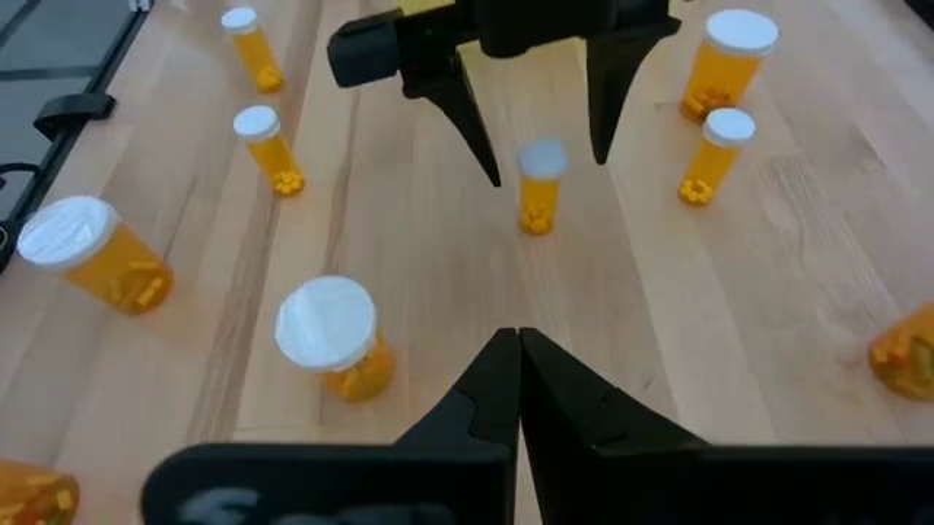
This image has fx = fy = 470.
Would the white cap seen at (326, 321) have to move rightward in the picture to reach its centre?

Yes

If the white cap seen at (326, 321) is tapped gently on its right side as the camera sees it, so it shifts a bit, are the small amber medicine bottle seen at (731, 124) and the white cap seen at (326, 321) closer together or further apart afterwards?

Further apart

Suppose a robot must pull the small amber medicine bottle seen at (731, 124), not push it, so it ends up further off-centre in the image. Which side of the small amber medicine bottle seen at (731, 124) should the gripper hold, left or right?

Right

